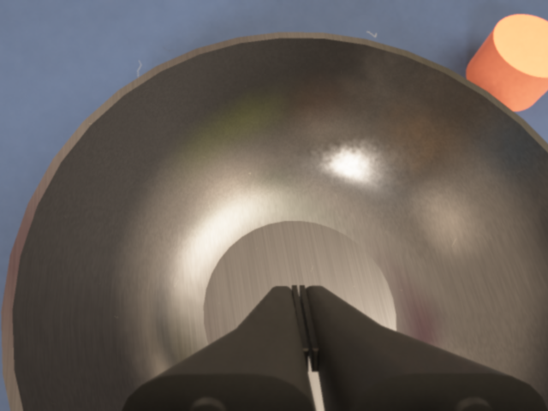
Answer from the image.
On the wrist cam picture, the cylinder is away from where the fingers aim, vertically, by 6.3 centimetres up.
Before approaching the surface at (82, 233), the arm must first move 7.2 centimetres to the left and 0.3 centimetres up.
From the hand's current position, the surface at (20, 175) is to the left.
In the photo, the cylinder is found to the right of the gripper.
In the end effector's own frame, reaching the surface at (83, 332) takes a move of 6.9 centimetres to the left, 2.7 centimetres down and 2.5 centimetres forward.
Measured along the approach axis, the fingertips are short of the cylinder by 12.9 centimetres.
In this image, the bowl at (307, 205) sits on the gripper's right.
